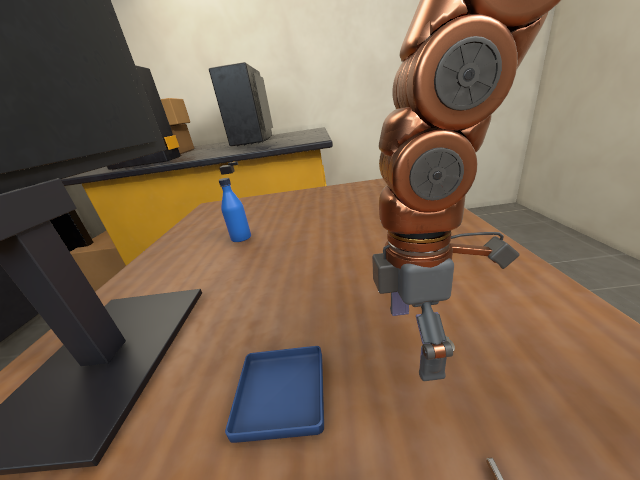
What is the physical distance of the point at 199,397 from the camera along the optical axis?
0.388 meters

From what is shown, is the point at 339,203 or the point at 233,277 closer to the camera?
the point at 233,277

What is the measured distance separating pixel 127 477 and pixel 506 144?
319.4 centimetres

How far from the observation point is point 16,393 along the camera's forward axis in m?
0.422

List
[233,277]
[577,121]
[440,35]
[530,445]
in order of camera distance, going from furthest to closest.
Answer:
[577,121], [233,277], [530,445], [440,35]

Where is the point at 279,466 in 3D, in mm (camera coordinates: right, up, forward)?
(-46, -255, 299)

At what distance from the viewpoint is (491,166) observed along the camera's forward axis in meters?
2.603

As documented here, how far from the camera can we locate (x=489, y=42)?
0.577 ft

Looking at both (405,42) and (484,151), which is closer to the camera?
(405,42)

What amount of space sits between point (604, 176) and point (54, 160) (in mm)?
2825

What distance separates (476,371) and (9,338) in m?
2.889

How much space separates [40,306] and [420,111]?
0.564 meters

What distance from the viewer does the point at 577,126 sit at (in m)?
2.010

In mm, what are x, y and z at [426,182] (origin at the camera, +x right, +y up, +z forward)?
(87, 47, 217)

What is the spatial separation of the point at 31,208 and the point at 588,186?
9.577 ft

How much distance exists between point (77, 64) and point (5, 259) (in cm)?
34.3

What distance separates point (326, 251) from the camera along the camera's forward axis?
0.728 meters

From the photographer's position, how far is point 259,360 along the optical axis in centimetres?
42.7

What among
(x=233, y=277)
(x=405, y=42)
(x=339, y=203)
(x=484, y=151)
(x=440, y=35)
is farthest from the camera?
(x=484, y=151)

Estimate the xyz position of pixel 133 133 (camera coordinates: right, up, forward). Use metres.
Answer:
(-0.403, 0.230, 0.574)

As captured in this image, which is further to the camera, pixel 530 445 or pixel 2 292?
pixel 2 292

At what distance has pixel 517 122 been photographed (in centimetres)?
242.9

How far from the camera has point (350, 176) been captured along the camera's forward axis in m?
2.622
